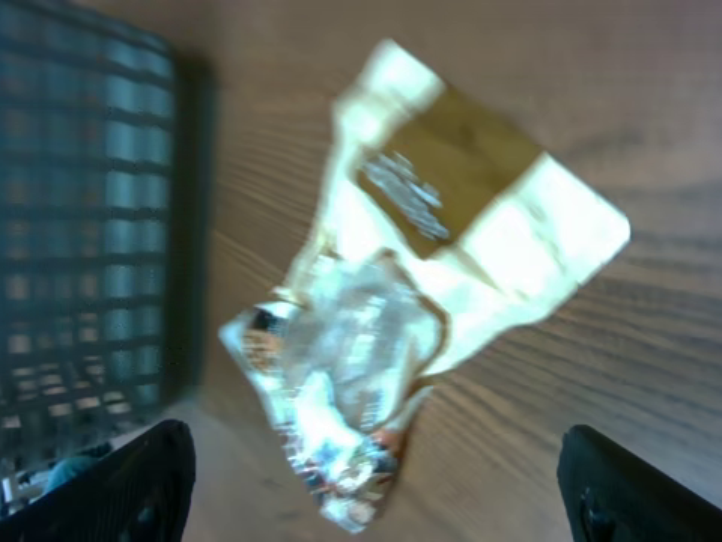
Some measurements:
So which is further, the surface at (196, 402) or the surface at (259, 392)? Return JSON.
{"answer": "surface at (196, 402)"}

So which is further, the surface at (166, 113) or the surface at (357, 392)? Return JSON.
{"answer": "surface at (166, 113)"}

So which is further, the surface at (623, 462) or the surface at (72, 95)? Return JSON.
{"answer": "surface at (72, 95)"}

What's the z-distance of the surface at (618, 110) from the camera in m? Return JSON.
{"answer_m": 0.170}

Please compute the straight-line distance between the surface at (357, 392) and the surface at (166, 113). (Unit: m) Return JSON.
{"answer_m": 0.280}

If you stretched a string from the surface at (623, 462) straight to the surface at (72, 95), how long would it be in m? Return JSON.
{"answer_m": 0.389}

